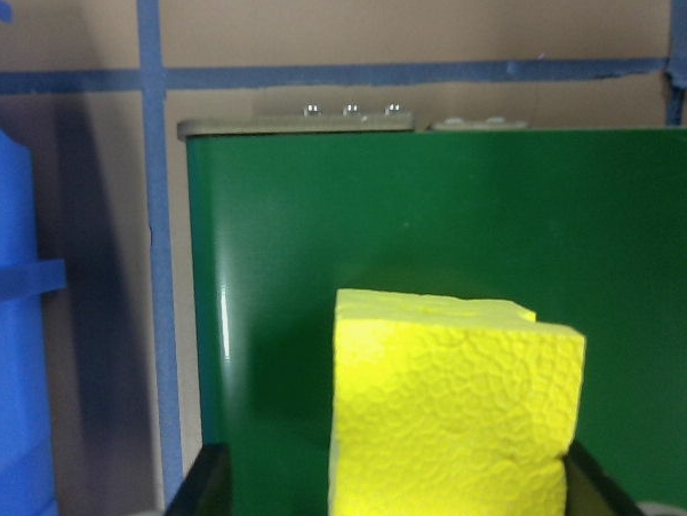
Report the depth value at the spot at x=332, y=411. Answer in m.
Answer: Around 0.180 metres.
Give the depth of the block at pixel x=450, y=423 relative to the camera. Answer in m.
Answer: Around 0.130 metres.
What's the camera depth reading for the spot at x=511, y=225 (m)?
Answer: Around 0.179 metres.
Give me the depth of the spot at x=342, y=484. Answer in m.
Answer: Around 0.133 metres.
